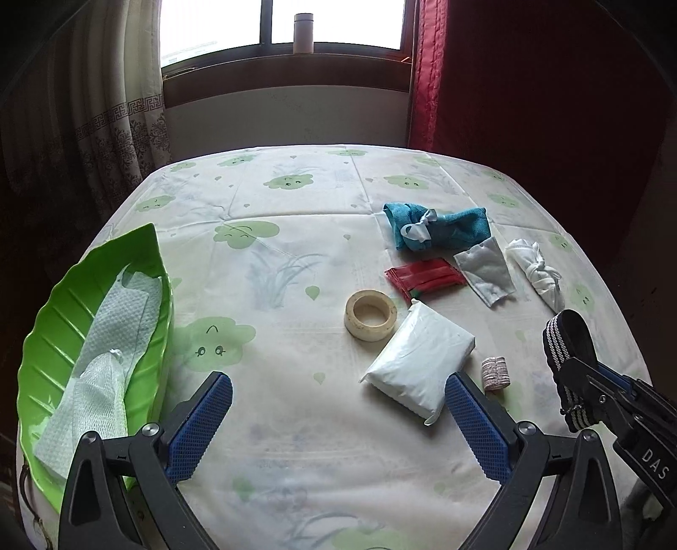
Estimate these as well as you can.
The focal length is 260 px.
**Question:** Please determine how far apart the spot at pixel (358, 188) and the spot at pixel (275, 309) are. (in cm) Answer in a sentence.
**Answer:** A string stretched from the spot at pixel (358, 188) to the spot at pixel (275, 309) would measure 20.6 cm.

**Question:** From the camera's point of view, which is nearer: the spot at pixel (219, 357) or the spot at pixel (275, 309)? Answer in a sentence.
**Answer:** Measured from the camera, the closer of the spot at pixel (219, 357) and the spot at pixel (275, 309) is the spot at pixel (219, 357).

**Question:** Would you say the spot at pixel (254, 347) is behind the spot at pixel (397, 245), depth-wise, from the camera's view? Write 1 for yes and 0 for no.
**Answer:** 0

